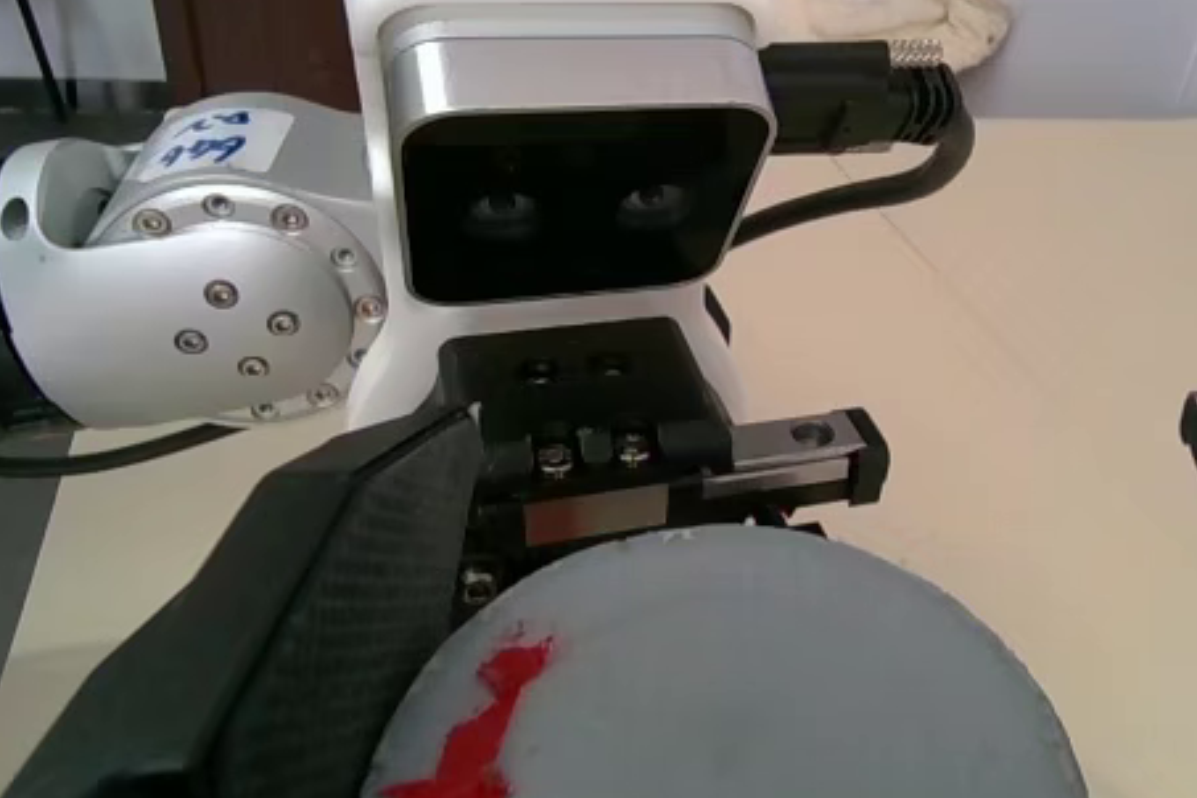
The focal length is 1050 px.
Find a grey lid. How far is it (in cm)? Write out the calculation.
Pixel: (788, 772)
Edges: (376, 759), (1074, 759)
Size in pixels = 1074 − 376 = 698 px
Real size ≈ 4.8 cm
Depth = focal length × real size ÷ size in pixels = 1050 × 4.8 ÷ 698 = 7.2 cm
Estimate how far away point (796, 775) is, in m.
0.070
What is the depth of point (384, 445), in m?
0.083
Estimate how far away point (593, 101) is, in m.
0.111
